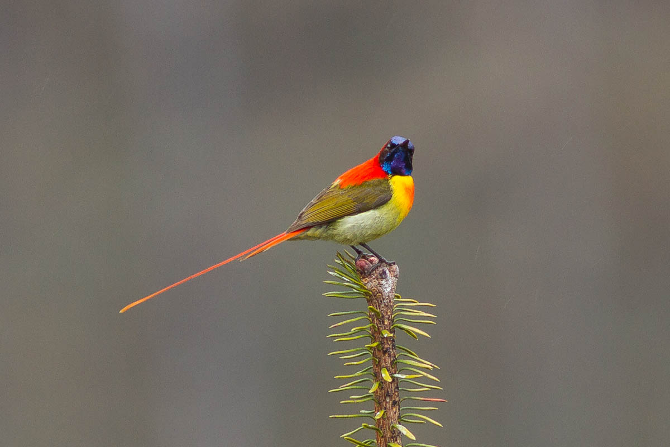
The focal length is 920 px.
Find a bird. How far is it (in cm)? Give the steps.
Location: (346, 208)
Edge pixels: (119, 312), (411, 174)
Size in pixels = √((411 - 119)² + (312 - 174)²) = 323 px
True size ≈ 15.2 cm
Distance from the camera = focal length × true size / size in pixels = 920 × 15.2 / 323 = 43.3 cm
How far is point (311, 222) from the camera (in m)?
0.419
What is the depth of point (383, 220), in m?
0.432
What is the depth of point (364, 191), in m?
0.435
